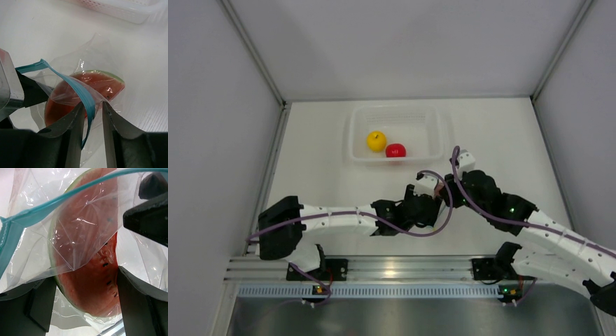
How far does the TCP still need to travel forward to reach the level of the zip-top bag located at 98,47?
A) 15 inches
B) 8 inches
Answer: B) 8 inches
does the gripper's pointing line pass within 1 inch of the zip-top bag located at 98,47
A) No
B) Yes
Answer: A) No
